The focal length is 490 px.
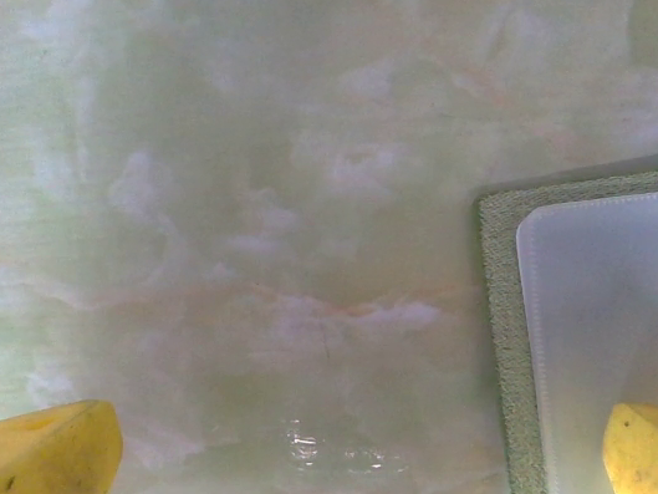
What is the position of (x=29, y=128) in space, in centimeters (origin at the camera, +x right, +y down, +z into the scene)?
(-6.8, -2.7, 11.3)

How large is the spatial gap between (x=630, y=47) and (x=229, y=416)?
0.112m

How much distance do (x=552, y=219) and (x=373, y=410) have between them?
54 millimetres

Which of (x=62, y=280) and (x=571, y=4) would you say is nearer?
(x=571, y=4)

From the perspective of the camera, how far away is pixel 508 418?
9.9 centimetres

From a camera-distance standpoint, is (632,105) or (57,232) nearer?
(632,105)

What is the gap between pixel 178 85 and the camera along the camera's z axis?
106 mm

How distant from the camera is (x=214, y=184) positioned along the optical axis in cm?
10.6

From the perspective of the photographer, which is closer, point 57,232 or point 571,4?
point 571,4

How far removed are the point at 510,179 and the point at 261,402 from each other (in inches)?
2.79

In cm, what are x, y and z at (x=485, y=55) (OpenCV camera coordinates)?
(3.1, -3.8, 9.4)

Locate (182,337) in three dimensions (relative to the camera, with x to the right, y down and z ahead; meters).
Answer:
(-0.033, 0.020, 0.111)

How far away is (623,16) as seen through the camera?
8.9cm

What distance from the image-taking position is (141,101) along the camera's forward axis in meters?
0.107

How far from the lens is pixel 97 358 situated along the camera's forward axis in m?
0.115

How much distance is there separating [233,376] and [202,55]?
0.228 ft

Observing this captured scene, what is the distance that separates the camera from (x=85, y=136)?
111 mm

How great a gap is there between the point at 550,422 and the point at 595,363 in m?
0.015

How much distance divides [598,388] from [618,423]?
10mm

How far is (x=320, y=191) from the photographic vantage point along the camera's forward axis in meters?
0.102

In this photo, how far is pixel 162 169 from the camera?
0.354 feet
